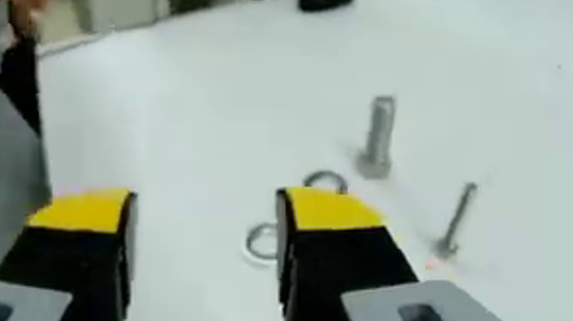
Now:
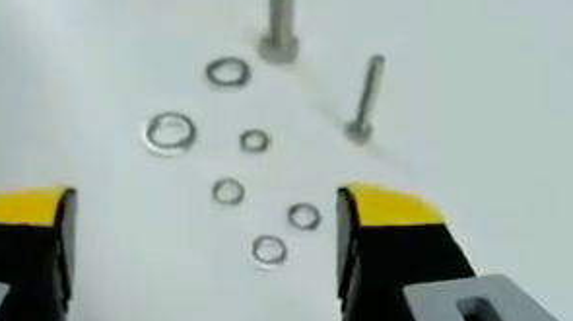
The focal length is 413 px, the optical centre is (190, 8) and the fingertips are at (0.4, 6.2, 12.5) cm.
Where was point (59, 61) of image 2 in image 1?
[155, 157]
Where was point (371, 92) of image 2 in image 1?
[462, 215]
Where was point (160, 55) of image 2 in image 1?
[253, 161]
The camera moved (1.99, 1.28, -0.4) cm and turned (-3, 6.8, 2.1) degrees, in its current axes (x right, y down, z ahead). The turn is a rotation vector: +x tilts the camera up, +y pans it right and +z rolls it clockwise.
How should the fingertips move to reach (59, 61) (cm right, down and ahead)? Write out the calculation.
Match in image 1: (155, 157)
Lens distortion: too large to triangulate
Depth by eye ~ 33.4 cm
Right of the camera ~ -11.1 cm
Down from the camera ~ 4.5 cm
From the fingertips = (right, down, depth) - fingertips = (-11.1, 4.5, 33.4) - (0.4, 6.2, 12.5) = (-11.5, -1.7, 20.9) cm
Is that point where the fingertips would close? no
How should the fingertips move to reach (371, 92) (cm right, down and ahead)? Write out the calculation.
Match in image 1: (462, 215)
Lens distortion: too large to triangulate
Depth by eye ~ 21.8 cm
Right of the camera ~ 10.5 cm
Down from the camera ~ 4.8 cm
From the fingertips = (right, down, depth) - fingertips = (10.5, 4.8, 21.8) - (0.4, 6.2, 12.5) = (10.1, -1.4, 9.3) cm
Is that point where the fingertips would close? no
